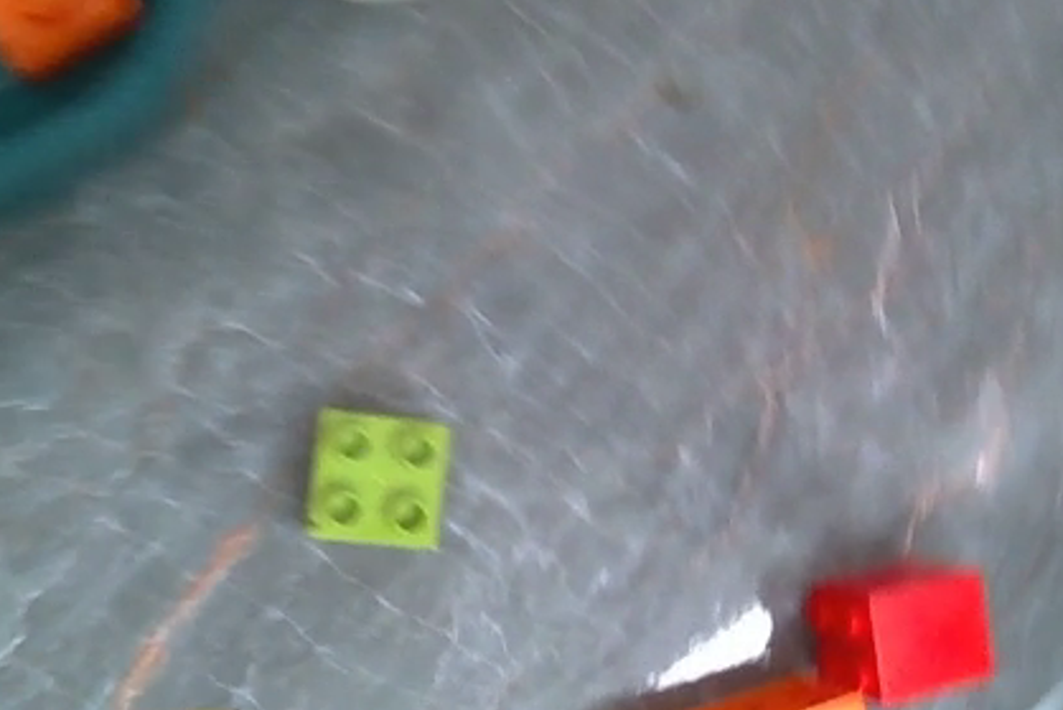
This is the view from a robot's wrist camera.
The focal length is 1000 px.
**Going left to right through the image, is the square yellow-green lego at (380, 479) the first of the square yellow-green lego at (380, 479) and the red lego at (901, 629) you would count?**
yes

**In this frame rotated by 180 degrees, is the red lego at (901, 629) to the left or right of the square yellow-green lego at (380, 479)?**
left

